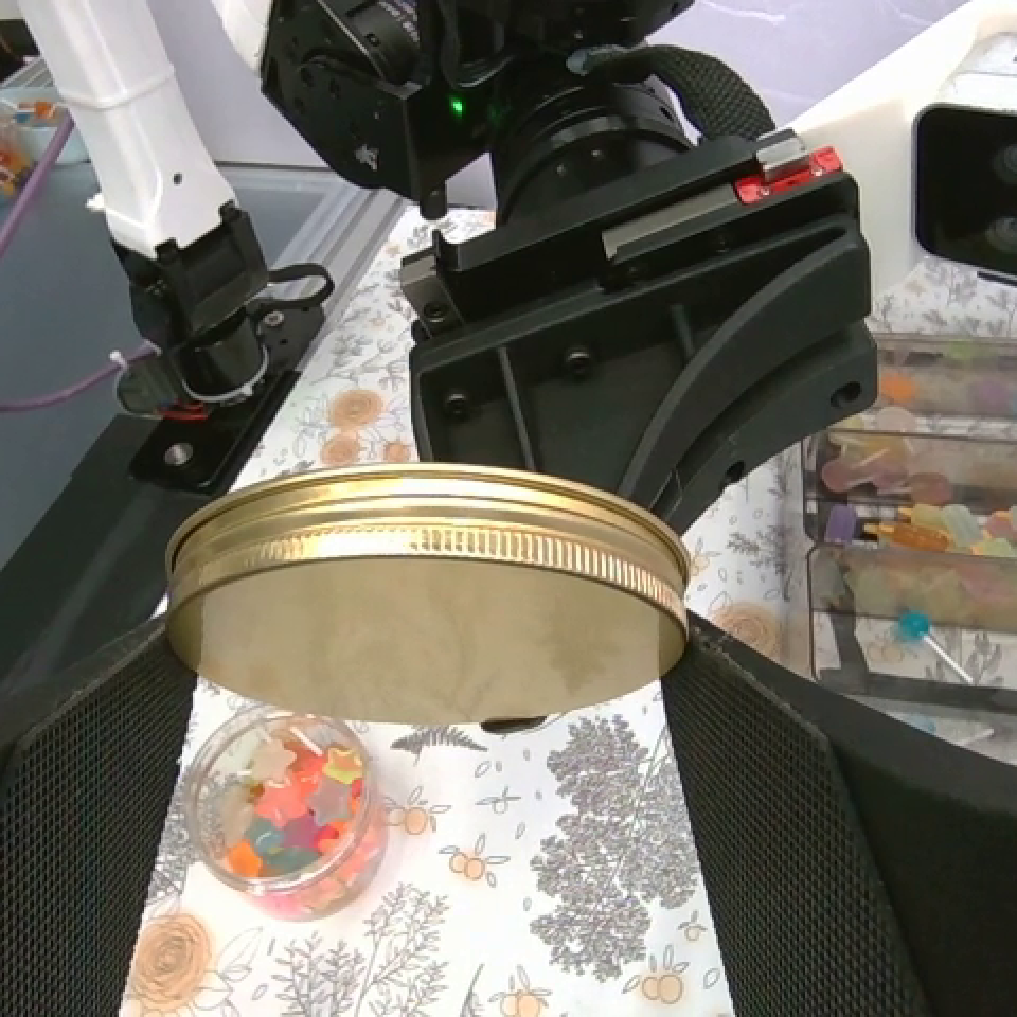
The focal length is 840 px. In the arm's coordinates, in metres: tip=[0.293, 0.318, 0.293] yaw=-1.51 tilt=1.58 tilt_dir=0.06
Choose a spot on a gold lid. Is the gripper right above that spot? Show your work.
Gold lid: at (420, 592)
Going straight down, the gripper lands at: (499, 972)
Error right in the image ≈ 0.003 m
Error up in the image ≈ -0.018 m, ignoring height (the point only appears above the landing spot because of the viewpoint)
Image right, in the arm's axes = (cos(yaw), sin(yaw)) = (cos(-1.51), sin(-1.51)) = (0.061, -0.998)
Image up, in the arm's axes = (-sin(yaw), cos(yaw)) = (0.998, 0.061)
Move = error right × image right + error up × image up = 0.003 × (0.061, -0.998) + (-0.018) × (0.998, 0.061) = (-0.018, -0.004) m
Target = tip + move = (0.293, 0.318) + (-0.018, -0.004) = (0.275, 0.314) m
Length of the move = √((-0.018)² + (-0.004)²) = 0.018 m
Lined up (within 0.02 m)? 0.018 < 0.02, so yes
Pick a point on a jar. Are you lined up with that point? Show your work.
Jar: at (282, 810)
Going straight down, the gripper lands at: (499, 972)
Error right in the image ≈ -0.094 m
Error up in the image ≈ 0.060 m
Image right, in the arm's axes = (cos(yaw), sin(yaw)) = (cos(-1.51), sin(-1.51)) = (0.061, -0.998)
Image up, in the arm's axes = (-sin(yaw), cos(yaw)) = (0.998, 0.061)
Move = error right × image right + error up × image up = -0.094 × (0.061, -0.998) + 0.060 × (0.998, 0.061) = (0.054, 0.097) m
Target = tip + move = (0.293, 0.318) + (0.054, 0.097) = (0.347, 0.415) m
Length of the move = √(0.054² + 0.097²) = 0.111 m
Lined up (within 0.02 m)? 0.111 ≥ 0.02, so no
